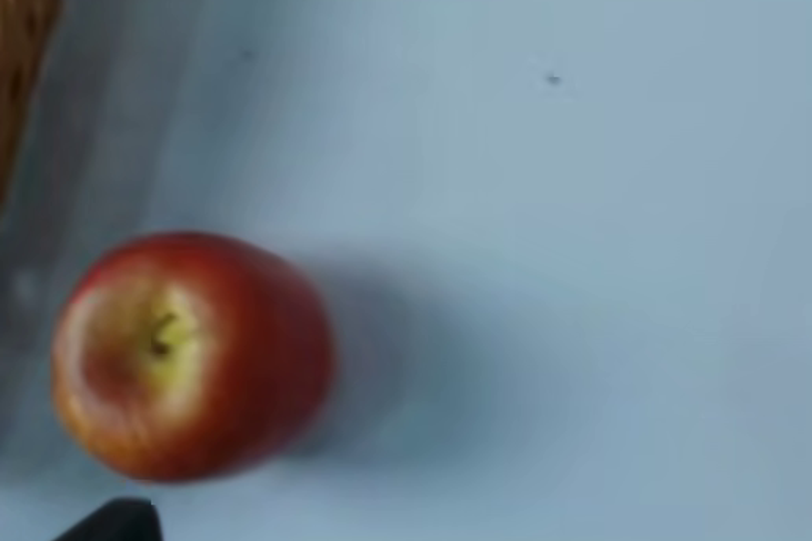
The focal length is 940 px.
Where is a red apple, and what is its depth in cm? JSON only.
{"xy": [189, 356], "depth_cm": 27.1}
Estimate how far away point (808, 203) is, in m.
0.32
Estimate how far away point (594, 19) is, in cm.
32.8
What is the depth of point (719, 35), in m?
0.32
